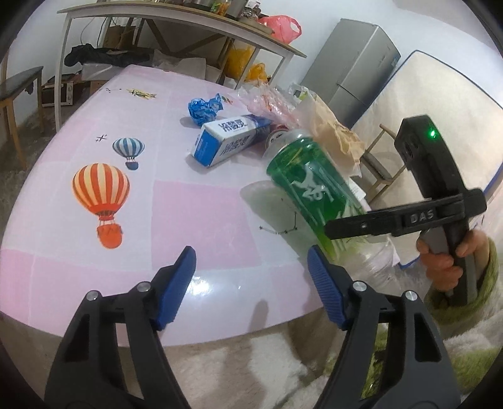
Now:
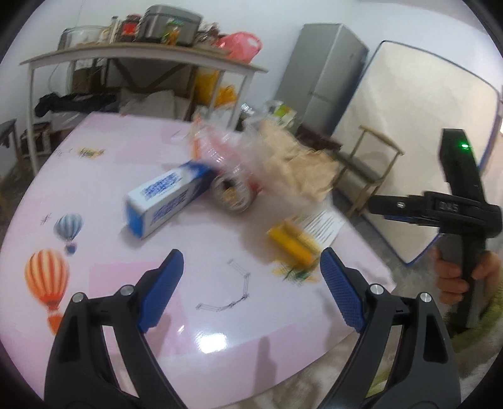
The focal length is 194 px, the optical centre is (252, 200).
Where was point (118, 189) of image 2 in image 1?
[178, 126]
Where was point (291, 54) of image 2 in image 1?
[324, 45]
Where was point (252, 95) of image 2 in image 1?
[284, 76]
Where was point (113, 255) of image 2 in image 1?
[181, 175]
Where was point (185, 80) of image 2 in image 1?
[218, 51]
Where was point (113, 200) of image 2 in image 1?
[174, 133]
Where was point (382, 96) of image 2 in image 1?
[406, 101]
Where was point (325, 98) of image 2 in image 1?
[351, 92]
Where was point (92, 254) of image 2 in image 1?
[157, 172]
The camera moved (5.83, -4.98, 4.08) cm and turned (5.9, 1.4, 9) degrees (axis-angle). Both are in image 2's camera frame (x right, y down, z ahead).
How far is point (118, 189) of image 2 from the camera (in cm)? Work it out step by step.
Same point in image 1: (178, 126)
Lens distortion: too large to triangulate
Estimated depth ≈ 22.6 cm
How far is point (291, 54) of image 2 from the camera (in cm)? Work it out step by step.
Same point in image 1: (324, 45)
Lens distortion: too large to triangulate
Estimated depth ≈ 174.5 cm
